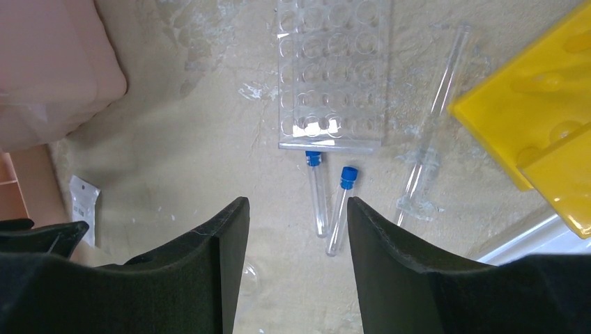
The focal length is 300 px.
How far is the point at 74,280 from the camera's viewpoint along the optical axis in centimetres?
3.9

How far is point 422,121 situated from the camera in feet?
0.743

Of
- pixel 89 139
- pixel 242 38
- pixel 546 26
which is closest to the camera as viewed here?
pixel 546 26

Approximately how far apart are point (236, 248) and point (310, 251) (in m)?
0.181

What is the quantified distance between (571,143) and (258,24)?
234 millimetres

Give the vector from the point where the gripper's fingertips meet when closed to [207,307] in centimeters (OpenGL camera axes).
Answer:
(-2.4, -2.2, 6.7)

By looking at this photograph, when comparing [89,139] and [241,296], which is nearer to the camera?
[241,296]

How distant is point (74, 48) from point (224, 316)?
0.305m

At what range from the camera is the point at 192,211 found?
341mm

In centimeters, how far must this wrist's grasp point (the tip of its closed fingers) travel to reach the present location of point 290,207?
14.0

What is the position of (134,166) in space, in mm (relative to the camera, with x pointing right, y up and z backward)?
(-201, 6, -364)

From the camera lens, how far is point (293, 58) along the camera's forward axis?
0.256 metres

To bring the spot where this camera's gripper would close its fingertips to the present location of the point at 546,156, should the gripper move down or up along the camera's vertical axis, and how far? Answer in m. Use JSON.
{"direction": "up", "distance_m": 0.022}

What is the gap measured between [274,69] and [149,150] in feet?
0.606

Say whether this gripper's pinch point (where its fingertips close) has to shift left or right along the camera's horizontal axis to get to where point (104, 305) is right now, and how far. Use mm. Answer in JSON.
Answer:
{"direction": "left", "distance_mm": 28}

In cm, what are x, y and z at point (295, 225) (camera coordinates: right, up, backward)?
(-0.5, -5.1, -29.0)

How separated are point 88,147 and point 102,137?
0.035 m

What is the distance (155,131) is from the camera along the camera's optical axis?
1.109ft

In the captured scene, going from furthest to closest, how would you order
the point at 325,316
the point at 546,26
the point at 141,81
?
the point at 141,81, the point at 325,316, the point at 546,26

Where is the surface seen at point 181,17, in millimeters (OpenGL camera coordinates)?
(-116, 150, -292)

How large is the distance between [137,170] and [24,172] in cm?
18.1

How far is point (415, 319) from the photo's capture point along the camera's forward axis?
0.212ft

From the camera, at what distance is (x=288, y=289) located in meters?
0.310

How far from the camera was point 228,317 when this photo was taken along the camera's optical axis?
4.29 inches

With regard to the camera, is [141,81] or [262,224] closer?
[262,224]

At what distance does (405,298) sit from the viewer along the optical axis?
6.7 centimetres

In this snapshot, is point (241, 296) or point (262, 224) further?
point (241, 296)
